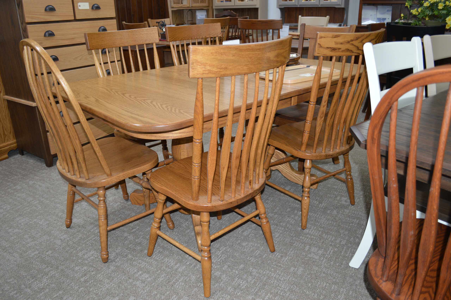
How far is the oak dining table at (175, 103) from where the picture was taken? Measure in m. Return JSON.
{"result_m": 2.377}
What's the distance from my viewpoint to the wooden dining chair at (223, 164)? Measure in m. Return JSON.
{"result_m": 2.195}
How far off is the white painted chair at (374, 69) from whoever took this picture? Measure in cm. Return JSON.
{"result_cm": 215.6}
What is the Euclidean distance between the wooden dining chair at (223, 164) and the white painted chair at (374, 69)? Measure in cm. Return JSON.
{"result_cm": 73.1}
